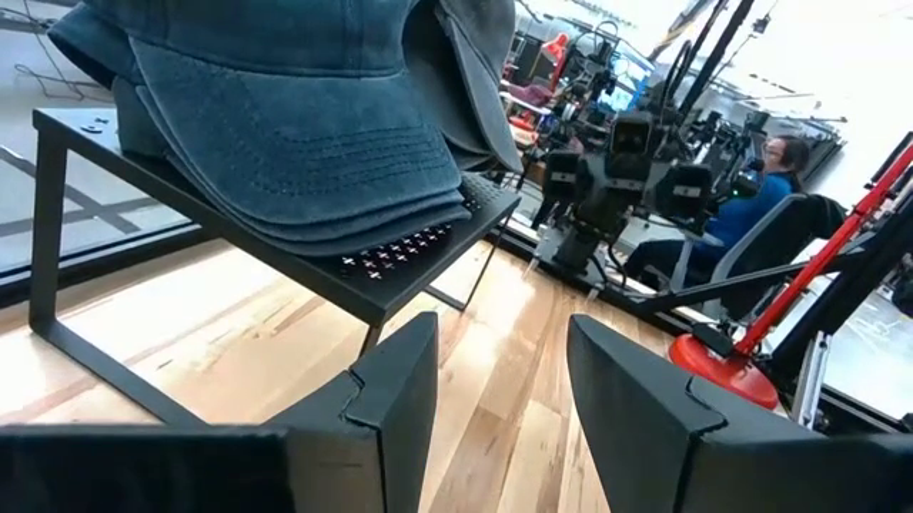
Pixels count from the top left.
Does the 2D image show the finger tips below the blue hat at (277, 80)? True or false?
True.
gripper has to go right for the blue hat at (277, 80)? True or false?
False.
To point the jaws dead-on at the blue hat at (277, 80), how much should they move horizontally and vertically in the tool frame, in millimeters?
Left: 103 mm, up: 62 mm.
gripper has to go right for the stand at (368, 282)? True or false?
False.
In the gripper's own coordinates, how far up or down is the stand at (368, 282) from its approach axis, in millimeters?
Down: 34 mm.
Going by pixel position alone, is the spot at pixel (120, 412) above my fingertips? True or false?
False.
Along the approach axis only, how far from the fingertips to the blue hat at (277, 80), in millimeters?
Approx. 154 mm.
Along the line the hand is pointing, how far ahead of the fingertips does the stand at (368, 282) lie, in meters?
Approx. 0.116 m.
